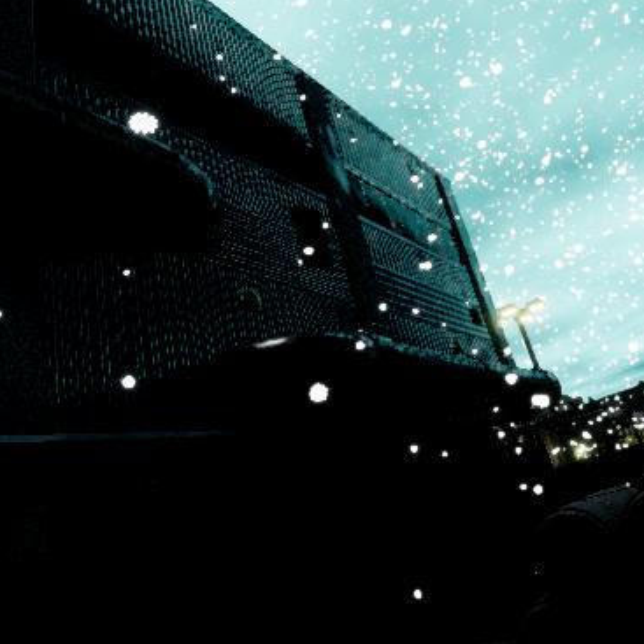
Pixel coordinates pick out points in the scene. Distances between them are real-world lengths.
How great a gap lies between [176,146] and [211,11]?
4.86 metres

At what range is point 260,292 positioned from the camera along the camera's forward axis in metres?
10.5

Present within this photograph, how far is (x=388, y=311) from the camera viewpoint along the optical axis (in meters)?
14.1

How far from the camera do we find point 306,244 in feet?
39.5

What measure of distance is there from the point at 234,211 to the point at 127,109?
2485 mm

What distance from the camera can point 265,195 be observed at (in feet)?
39.1

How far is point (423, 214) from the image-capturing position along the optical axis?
62.1 feet

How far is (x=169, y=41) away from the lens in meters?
11.5

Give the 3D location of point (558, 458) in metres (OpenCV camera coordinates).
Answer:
(16.16, 9.18, 37.32)

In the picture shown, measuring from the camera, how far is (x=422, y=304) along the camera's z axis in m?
15.8

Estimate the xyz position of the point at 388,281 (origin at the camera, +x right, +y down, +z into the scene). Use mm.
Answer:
(1795, -1124, 14732)

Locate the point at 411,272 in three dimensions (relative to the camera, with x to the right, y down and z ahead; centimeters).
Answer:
(263, -149, 1609)

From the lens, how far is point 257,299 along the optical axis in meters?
10.1

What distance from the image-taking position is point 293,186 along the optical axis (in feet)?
42.5

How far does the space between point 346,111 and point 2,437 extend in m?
14.0
